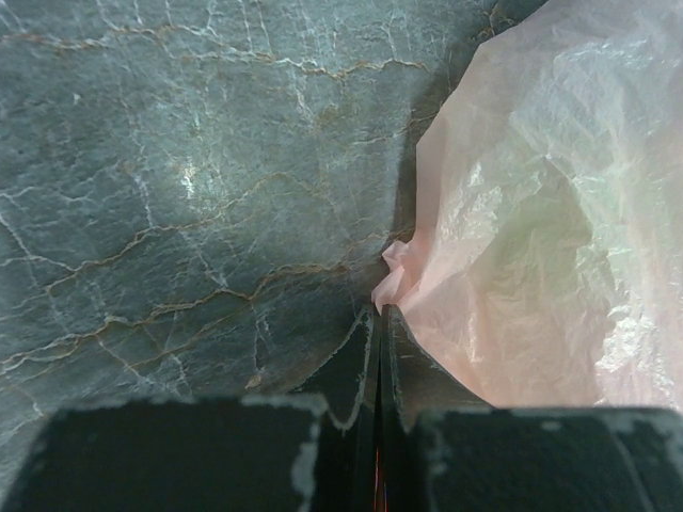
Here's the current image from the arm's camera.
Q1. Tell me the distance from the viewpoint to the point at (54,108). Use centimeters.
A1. about 9.2 cm

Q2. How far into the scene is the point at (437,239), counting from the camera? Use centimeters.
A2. about 15.2 cm

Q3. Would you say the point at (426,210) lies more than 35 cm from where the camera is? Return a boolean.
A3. false

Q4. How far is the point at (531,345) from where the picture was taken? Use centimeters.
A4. about 18.2 cm

